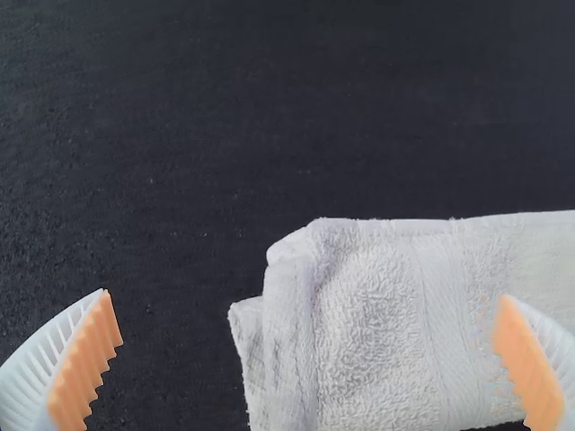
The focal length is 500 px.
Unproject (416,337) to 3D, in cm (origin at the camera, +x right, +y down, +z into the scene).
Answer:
(4.6, 4.8, 20.4)

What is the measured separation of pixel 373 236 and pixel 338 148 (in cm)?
4.9

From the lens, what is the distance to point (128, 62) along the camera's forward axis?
240 millimetres

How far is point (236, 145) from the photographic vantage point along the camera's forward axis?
0.23 m

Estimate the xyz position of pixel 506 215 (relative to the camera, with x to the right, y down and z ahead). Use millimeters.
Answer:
(100, -4, 235)

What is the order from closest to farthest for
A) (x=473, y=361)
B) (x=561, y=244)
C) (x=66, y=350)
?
1. (x=66, y=350)
2. (x=473, y=361)
3. (x=561, y=244)

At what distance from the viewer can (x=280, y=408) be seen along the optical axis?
186 millimetres

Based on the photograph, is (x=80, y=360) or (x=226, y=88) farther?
(x=226, y=88)

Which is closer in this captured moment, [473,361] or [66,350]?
[66,350]

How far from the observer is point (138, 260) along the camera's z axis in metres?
0.20

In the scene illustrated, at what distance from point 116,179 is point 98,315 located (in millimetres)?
119

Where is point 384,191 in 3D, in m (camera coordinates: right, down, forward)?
(0.035, -0.016, 0.234)

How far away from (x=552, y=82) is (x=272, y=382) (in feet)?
0.85

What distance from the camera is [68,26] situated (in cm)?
24.5

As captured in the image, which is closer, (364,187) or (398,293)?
(398,293)

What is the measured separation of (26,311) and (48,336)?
112mm

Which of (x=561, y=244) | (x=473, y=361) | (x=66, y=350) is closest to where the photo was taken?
(x=66, y=350)

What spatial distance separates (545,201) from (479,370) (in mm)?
107

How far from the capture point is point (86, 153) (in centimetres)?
21.8

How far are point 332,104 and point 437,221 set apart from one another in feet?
0.26

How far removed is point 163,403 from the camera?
185mm

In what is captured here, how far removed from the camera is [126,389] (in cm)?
18.4

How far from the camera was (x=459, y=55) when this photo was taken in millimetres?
278
